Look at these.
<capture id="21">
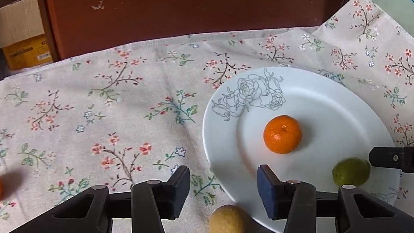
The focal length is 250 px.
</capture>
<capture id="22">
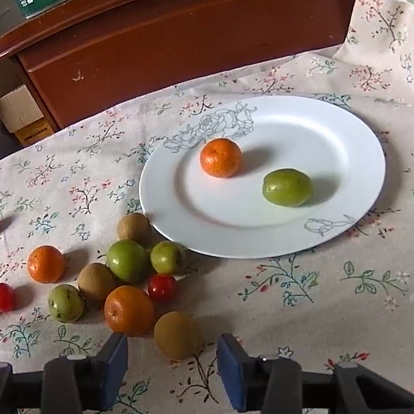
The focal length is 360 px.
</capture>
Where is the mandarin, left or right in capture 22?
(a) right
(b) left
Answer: b
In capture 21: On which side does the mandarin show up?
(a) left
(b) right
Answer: b
